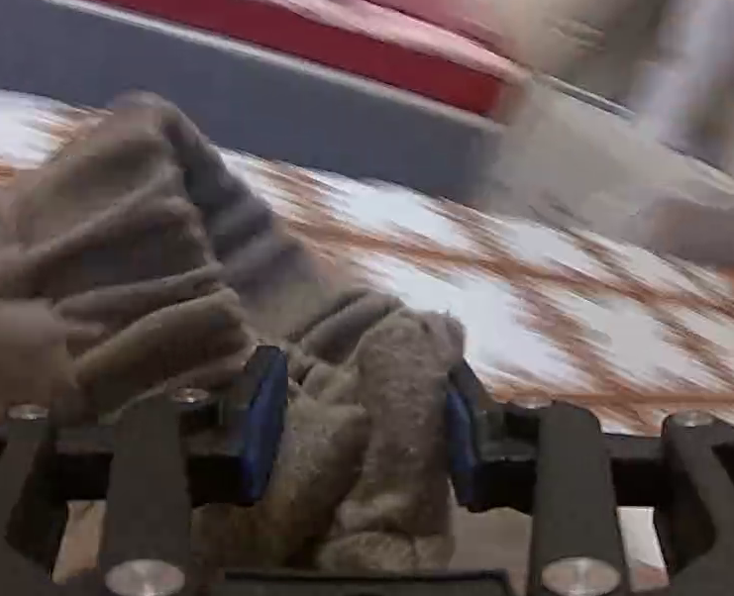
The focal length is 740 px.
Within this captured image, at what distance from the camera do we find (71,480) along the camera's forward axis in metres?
0.092

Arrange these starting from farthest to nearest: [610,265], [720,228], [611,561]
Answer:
1. [720,228]
2. [610,265]
3. [611,561]

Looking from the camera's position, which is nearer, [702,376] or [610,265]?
[702,376]

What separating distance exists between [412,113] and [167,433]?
1.262 m

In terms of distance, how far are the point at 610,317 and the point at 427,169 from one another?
74.4cm

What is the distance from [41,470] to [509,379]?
17.85 inches

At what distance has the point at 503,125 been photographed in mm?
1419

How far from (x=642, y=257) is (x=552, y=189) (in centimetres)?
40.6

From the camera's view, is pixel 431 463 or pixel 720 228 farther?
pixel 720 228

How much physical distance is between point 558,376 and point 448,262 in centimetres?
15.5

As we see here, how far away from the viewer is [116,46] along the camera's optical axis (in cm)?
103.7

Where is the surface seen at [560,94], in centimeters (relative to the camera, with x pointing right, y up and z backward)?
(37.3, 38.4, -135.0)

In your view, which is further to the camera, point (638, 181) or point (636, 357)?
point (638, 181)

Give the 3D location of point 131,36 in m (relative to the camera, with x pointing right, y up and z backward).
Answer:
(-0.362, 0.392, -1.038)

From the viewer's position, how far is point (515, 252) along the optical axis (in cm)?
73.7

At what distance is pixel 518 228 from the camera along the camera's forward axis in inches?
31.89

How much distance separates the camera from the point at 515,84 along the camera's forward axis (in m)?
1.409

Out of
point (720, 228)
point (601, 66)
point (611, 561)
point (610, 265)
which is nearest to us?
point (611, 561)

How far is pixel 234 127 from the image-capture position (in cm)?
117.8

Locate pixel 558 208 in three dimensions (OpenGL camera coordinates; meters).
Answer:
(0.338, 0.154, -1.273)

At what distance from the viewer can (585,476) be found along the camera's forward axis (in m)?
0.085

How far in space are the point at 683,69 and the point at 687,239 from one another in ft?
1.531

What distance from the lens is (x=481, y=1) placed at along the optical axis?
59.92 inches
